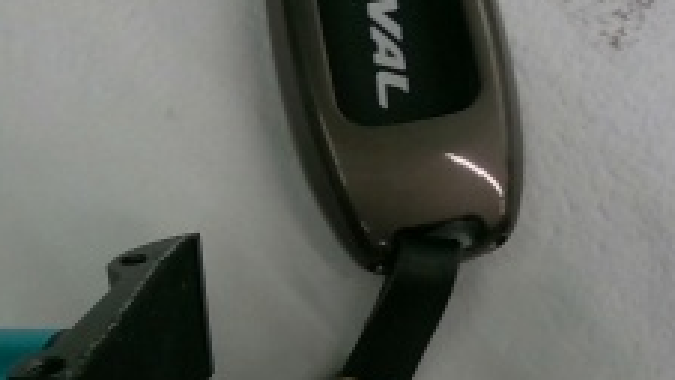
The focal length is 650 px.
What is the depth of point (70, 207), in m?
0.119
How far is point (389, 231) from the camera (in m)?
0.109
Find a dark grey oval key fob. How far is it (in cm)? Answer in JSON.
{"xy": [386, 37], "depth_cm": 11.6}
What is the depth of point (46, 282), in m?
0.117
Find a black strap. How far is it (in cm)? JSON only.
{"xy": [413, 297], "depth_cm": 10.9}
